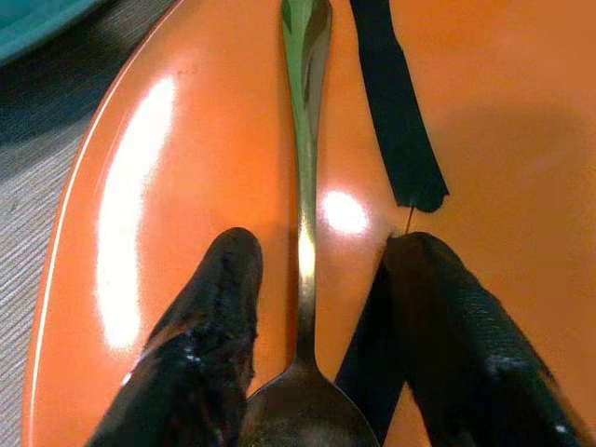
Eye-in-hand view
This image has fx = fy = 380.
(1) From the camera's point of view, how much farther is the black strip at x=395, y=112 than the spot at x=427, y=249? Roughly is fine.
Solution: 2 cm
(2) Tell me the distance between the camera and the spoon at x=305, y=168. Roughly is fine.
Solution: 11 cm
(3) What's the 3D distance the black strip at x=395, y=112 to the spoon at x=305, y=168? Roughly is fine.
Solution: 3 cm
